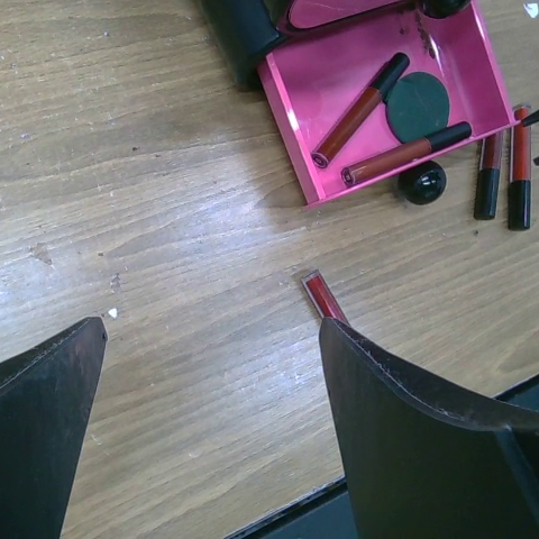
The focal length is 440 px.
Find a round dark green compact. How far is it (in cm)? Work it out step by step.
Location: (418, 103)
Endpoints: (405, 77), (428, 134)
Size in pixels = sqrt((428 - 405)^2 + (134 - 77)^2) = 61 px
True size: about 4.3 cm
Depth = focal length * true size / size in pixels = 440 * 4.3 / 61 = 31.0 cm
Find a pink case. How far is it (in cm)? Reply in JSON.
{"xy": [312, 78], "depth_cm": 29.5}
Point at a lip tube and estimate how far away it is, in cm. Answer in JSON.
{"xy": [380, 87], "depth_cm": 29.4}
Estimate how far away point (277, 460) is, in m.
0.271
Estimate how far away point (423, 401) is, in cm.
7.9
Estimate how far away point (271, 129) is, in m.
0.296
